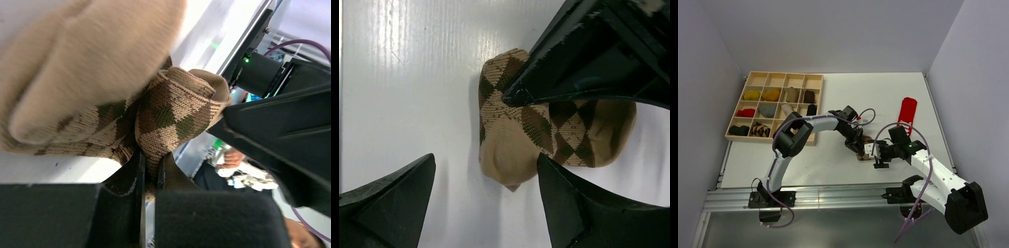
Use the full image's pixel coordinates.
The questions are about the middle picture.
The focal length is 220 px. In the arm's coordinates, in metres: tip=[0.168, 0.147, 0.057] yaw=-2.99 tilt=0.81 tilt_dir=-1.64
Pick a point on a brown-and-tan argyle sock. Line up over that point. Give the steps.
Brown-and-tan argyle sock: pixel (522, 127)
Where the gripper would land: (482, 155)
Gap right in the image ≈ 0.027 m
Gap up in the image ≈ 0.020 m
Image right, in the arm's axes = (cos(yaw), sin(yaw)) = (cos(-2.99), sin(-2.99)) = (-0.989, -0.151)
Image up, in the arm's axes = (-sin(yaw), cos(yaw)) = (0.151, -0.989)
Move = gap right × image right + gap up × image up = 0.027 × (-0.989, -0.151) + 0.020 × (0.151, -0.989) = (-0.024, -0.024) m
New position = tip + move = (0.168, 0.147) + (-0.024, -0.024) = (0.144, 0.123) m
Distance to move = √((-0.024)² + (-0.024)²) = 0.034 m
Lined up already (within 0.02 m)? 0.034 ≥ 0.02, so no
